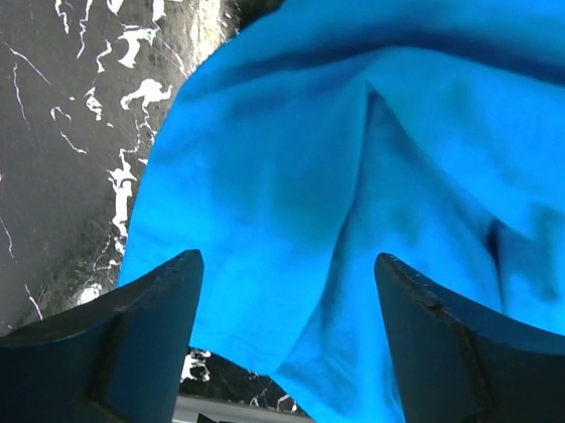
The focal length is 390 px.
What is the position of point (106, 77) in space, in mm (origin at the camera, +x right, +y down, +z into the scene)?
(-72, -55, 162)

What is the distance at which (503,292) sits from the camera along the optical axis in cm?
16.8

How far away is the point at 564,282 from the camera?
0.465ft

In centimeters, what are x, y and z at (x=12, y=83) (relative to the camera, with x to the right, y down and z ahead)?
(-11.3, -5.4, 16.6)

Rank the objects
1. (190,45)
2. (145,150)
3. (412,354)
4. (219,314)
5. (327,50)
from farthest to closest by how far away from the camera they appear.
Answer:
(219,314)
(145,150)
(190,45)
(327,50)
(412,354)

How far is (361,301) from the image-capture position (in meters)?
0.17

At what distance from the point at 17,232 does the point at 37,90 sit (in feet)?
0.28

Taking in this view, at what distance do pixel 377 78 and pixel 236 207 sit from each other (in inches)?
2.96

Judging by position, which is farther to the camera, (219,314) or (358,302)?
(219,314)

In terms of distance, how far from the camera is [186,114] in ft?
0.52

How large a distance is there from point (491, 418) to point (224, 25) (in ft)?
0.48

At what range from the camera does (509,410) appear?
6.0cm

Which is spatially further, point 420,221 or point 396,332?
point 420,221

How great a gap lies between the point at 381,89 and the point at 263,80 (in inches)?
1.69

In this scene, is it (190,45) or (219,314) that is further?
(219,314)

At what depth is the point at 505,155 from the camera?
0.12 m

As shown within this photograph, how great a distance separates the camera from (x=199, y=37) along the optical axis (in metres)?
0.15

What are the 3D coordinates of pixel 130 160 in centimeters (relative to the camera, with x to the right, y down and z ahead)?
(-7.1, -2.4, 18.4)

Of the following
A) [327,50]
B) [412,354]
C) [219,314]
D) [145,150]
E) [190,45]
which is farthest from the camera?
[219,314]

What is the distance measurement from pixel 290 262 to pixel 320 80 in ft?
0.24

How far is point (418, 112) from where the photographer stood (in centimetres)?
12.1

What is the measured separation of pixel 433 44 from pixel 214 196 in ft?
0.32

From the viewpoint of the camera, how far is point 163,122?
172mm
